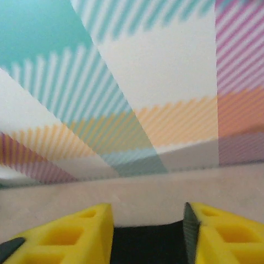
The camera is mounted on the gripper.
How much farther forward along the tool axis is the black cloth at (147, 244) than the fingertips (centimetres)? Approximately 13.4 centimetres.
